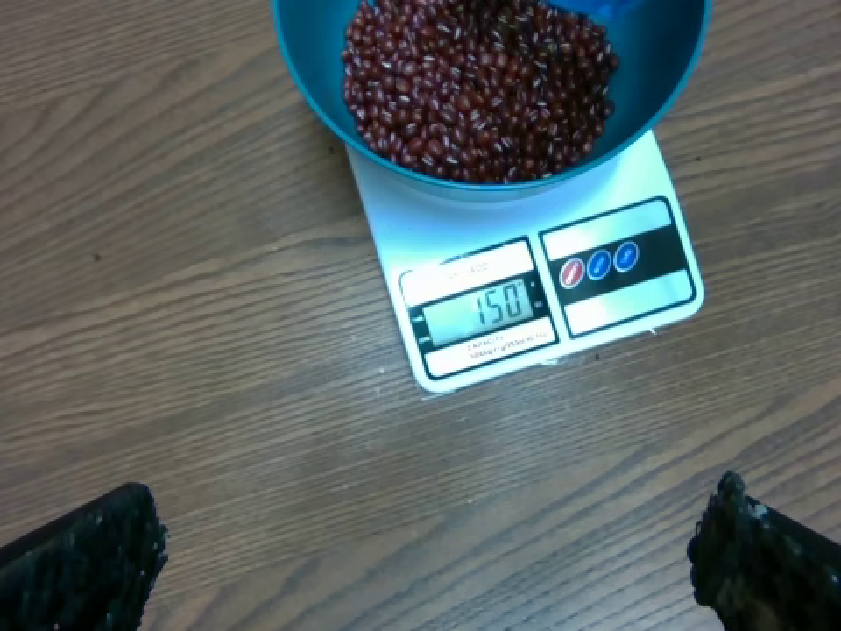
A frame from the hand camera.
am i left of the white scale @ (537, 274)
yes

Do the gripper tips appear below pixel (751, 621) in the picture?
No.

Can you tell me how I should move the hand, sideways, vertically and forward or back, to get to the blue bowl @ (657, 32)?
Seen from the gripper's frame, the fingertips reach the blue bowl @ (657, 32) by moving 9.1 cm to the right, 7.5 cm up and 19.3 cm forward.

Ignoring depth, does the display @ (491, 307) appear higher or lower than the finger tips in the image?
The display @ (491, 307) is higher in the image.

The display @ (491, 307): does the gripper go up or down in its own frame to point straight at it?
To aim directly at the display @ (491, 307), the end effector must shift, in its own frame, down.

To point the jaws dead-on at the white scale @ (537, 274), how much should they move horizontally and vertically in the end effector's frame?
The alignment correction needed for the white scale @ (537, 274) in the gripper's frame is 4.9 cm to the right and 3.4 cm down.

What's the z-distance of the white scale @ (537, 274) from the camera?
In camera coordinates, the white scale @ (537, 274) has a depth of 28.4 cm.

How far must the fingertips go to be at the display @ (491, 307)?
The Euclidean distance from the gripper fingertips to the display @ (491, 307) is 19.4 cm.

